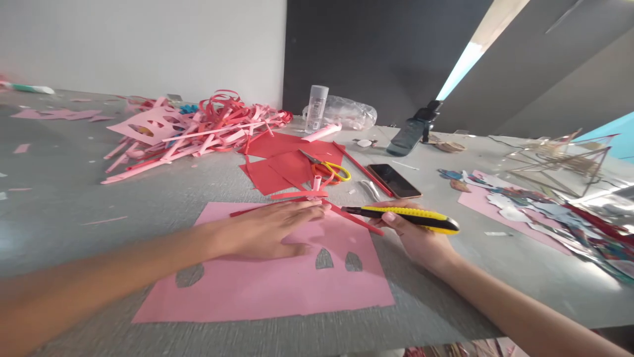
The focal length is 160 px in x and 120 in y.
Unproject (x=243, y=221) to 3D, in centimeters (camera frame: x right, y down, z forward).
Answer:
(-10.4, 8.2, 22.6)

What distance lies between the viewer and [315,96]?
1.699 feet

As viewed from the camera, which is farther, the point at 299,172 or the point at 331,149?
the point at 331,149

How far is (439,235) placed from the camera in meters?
0.209

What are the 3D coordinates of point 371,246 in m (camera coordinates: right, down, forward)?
(0.097, 0.154, 0.269)

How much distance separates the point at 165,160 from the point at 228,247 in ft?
1.082

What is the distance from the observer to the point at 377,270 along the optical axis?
0.780 feet

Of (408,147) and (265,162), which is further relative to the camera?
(408,147)

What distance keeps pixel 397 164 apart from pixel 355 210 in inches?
13.55

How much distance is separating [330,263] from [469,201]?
0.437 metres

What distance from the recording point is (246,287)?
198mm

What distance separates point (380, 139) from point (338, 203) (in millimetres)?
511

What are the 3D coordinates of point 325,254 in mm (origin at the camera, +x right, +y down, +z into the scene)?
(16, 158, 247)

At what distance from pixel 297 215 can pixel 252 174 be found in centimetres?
19.7

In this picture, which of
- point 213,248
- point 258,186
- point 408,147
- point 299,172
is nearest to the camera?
point 213,248

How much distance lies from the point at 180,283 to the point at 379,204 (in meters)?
0.306

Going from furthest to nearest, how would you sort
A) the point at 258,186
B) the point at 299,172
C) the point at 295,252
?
1. the point at 299,172
2. the point at 258,186
3. the point at 295,252

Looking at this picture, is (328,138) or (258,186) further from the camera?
(328,138)

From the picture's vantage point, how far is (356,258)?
249 millimetres

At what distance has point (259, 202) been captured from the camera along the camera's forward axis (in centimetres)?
31.4

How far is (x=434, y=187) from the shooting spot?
0.441 meters

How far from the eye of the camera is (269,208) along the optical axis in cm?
27.9

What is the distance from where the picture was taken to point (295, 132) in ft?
2.069
